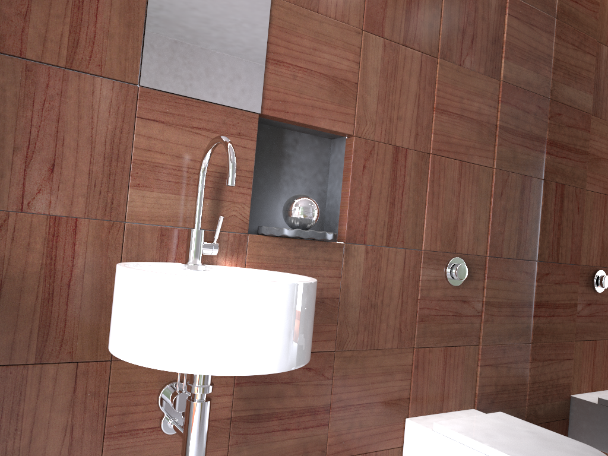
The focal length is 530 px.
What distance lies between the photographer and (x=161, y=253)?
1.26 m

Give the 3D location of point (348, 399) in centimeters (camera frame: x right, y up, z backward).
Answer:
(13, -51, -157)

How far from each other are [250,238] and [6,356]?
61 centimetres

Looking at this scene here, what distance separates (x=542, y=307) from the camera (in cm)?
200

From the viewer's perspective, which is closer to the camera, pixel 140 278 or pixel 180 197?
pixel 140 278

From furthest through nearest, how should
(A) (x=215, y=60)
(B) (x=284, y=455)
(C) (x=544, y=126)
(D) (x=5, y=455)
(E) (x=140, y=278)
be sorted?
(C) (x=544, y=126) > (B) (x=284, y=455) > (A) (x=215, y=60) > (D) (x=5, y=455) > (E) (x=140, y=278)

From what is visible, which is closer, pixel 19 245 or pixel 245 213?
pixel 19 245

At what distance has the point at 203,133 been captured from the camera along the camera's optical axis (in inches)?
51.5

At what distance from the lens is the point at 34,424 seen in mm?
1120

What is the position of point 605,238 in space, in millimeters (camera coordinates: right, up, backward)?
(1048, -36, -1828)

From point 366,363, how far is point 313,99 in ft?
2.62

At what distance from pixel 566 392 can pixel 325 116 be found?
1.33 metres

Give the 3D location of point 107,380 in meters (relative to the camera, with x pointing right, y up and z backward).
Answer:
(-0.45, -0.35, -1.20)

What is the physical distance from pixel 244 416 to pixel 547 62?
5.60 ft

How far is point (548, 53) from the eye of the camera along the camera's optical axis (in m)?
2.04

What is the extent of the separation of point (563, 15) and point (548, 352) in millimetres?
1295

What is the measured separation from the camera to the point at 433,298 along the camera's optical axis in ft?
5.72

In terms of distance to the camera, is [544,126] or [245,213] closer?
[245,213]

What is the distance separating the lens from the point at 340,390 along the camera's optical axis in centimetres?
155

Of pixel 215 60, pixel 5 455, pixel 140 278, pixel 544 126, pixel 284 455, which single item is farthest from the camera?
pixel 544 126

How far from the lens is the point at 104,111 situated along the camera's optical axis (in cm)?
118

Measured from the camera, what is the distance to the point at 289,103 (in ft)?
4.72

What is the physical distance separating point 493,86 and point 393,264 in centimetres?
77
